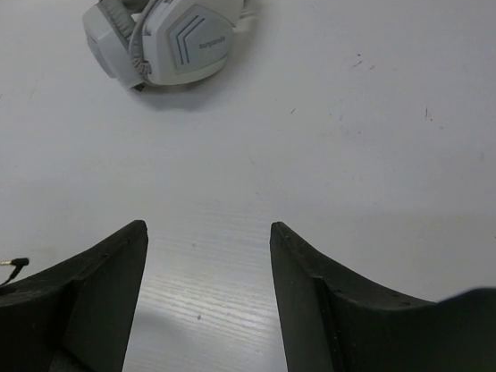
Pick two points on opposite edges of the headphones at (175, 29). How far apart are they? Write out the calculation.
Real span ≈ 15.3 cm
Opposite edges: (85, 29), (232, 29)
Apparent span = 232 − 85 = 147 px
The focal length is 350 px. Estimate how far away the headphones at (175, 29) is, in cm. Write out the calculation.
Distance from the camera = focal length × real span ÷ apparent span = 350 × 15.3 ÷ 147 = 36.4 cm
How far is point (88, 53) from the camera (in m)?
0.498
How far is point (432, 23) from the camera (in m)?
0.340
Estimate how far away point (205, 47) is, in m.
0.349
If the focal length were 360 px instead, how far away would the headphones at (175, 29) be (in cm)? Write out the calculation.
Distance from the camera = focal length × real span ÷ apparent span = 360 × 15.3 ÷ 147 = 37.5 cm
